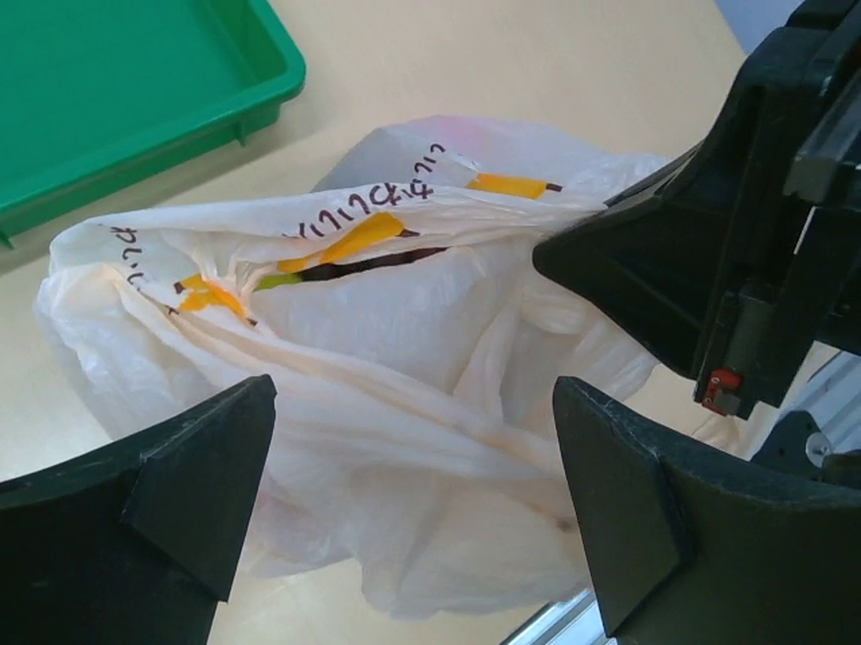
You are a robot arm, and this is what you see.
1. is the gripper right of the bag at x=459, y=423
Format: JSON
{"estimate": false}
